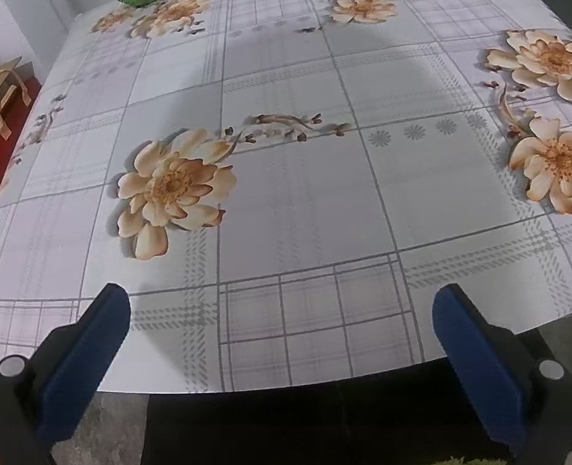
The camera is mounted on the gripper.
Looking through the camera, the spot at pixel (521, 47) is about twenty-six centimetres away.
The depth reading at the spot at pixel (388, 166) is twenty-three centimetres.
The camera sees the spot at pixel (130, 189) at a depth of twenty-six centimetres.
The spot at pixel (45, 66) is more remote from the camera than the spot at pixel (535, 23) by sixty-eight centimetres.
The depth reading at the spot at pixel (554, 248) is seventeen centimetres.
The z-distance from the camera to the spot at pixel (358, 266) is twenty centimetres.
